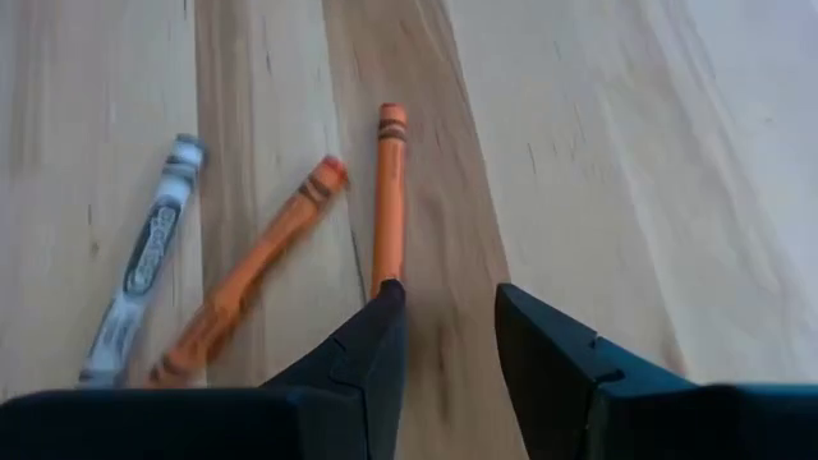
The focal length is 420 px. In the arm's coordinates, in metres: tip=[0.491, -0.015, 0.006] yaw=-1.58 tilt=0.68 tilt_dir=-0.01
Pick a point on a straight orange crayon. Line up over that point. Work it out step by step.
Straight orange crayon: at (389, 192)
Going straight down, the gripper lands at: (452, 306)
Gap right in the picture ≈ -0.019 m
Gap up in the picture ≈ 0.033 m
Picture right, in the arm's axes = (cos(yaw), sin(yaw)) = (cos(-1.58), sin(-1.58)) = (-0.009, -1.000)
Picture up, in the arm's axes = (-sin(yaw), cos(yaw)) = (1.000, -0.009)
Move = gap right × picture right + gap up × picture up = -0.019 × (-0.009, -1.000) + 0.033 × (1.000, -0.009) = (0.033, 0.019) m
Target = tip + move = (0.491, -0.015) + (0.033, 0.019) = (0.524, 0.004) m
Length of the move = √(0.033² + 0.019²) = 0.038 m
Lined up before moving (within 0.02 m)? 0.038 ≥ 0.02, so no
